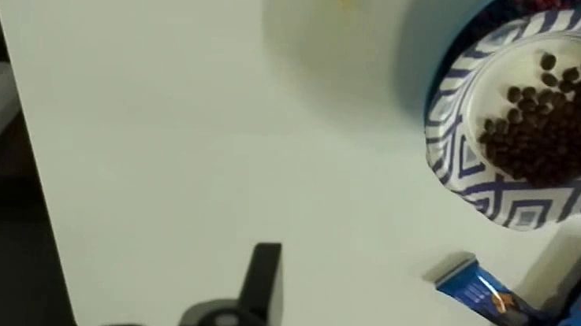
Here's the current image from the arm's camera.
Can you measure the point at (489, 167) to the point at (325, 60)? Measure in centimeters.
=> Roughly 14.4 cm in a straight line.
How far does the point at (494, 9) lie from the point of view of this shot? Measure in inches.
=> Estimated at 15.1 in.
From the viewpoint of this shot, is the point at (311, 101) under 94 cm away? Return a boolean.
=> true
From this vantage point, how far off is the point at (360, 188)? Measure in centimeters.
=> Looks like 49.7 cm.
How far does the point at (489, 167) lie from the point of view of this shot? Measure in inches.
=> Maybe 16.4 in.
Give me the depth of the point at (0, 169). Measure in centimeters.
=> I'd say 111.2 cm.
